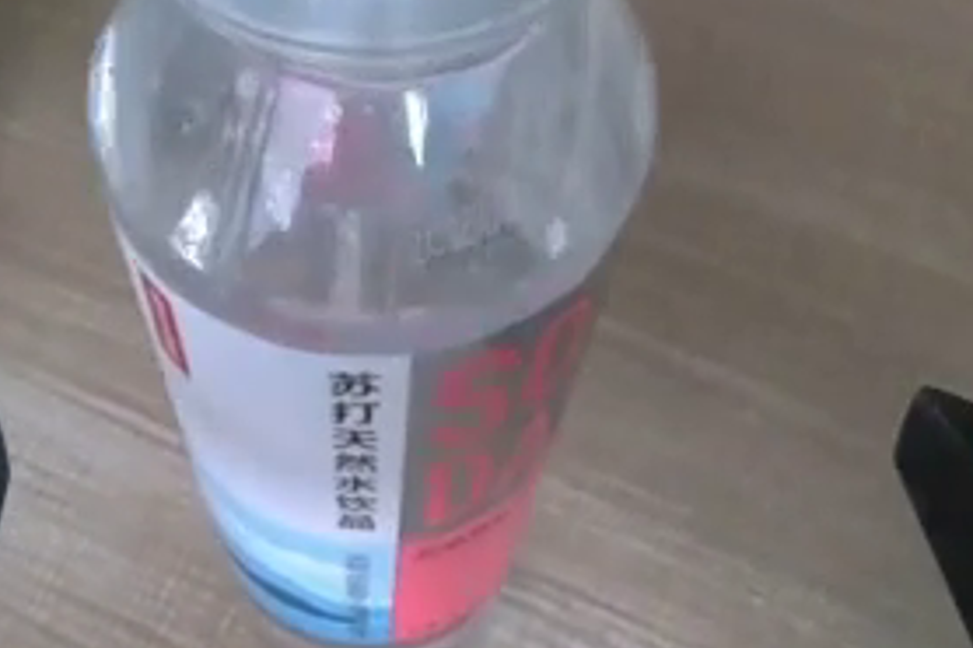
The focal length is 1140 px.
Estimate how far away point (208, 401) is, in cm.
12.5
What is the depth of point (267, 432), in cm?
12.3
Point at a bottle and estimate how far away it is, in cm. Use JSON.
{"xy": [372, 78], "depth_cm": 8.2}
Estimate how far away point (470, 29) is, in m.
0.079
